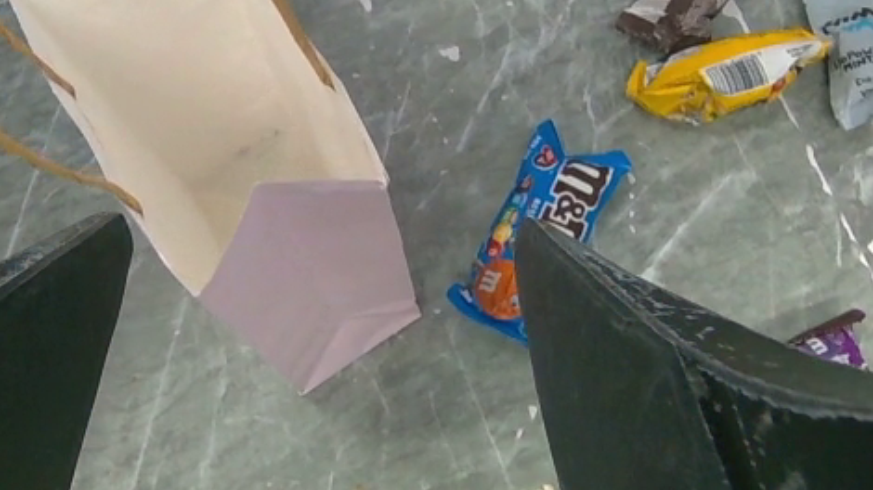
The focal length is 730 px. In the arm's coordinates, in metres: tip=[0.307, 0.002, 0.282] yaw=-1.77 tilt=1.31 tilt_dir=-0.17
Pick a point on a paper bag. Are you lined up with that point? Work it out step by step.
Paper bag: at (223, 130)
Spot straight below the gripper: (421, 390)
Gap right in the picture ≈ -0.112 m
Gap up in the picture ≈ 0.147 m
Picture right, in the arm's axes = (cos(yaw), sin(yaw)) = (cos(-1.77), sin(-1.77)) = (-0.198, -0.980)
Picture up, in the arm's axes = (-sin(yaw), cos(yaw)) = (0.980, -0.198)
Move = gap right × picture right + gap up × picture up = -0.112 × (-0.198, -0.980) + 0.147 × (0.980, -0.198) = (0.166, 0.081) m
Target = tip + move = (0.307, 0.002) + (0.166, 0.081) = (0.473, 0.083) m
Length of the move = √(0.166² + 0.081²) = 0.185 m
Lined up (within 0.02 m)? 0.185 ≥ 0.02, so no
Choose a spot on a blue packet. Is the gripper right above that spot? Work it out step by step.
Blue packet: at (561, 192)
Spot straight below the gripper: (421, 390)
Gap right in the picture ≈ 0.081 m
Gap up in the picture ≈ 0.099 m
Picture right, in the arm's axes = (cos(yaw), sin(yaw)) = (cos(-1.77), sin(-1.77)) = (-0.198, -0.980)
Picture up, in the arm's axes = (-sin(yaw), cos(yaw)) = (0.980, -0.198)
Move = gap right × picture right + gap up × picture up = 0.081 × (-0.198, -0.980) + 0.099 × (0.980, -0.198) = (0.081, -0.099) m
Target = tip + move = (0.307, 0.002) + (0.081, -0.099) = (0.388, -0.097) m
Length of the move = √(0.081² + (-0.099)²) = 0.128 m
Lined up (within 0.02 m)? 0.128 ≥ 0.02, so no
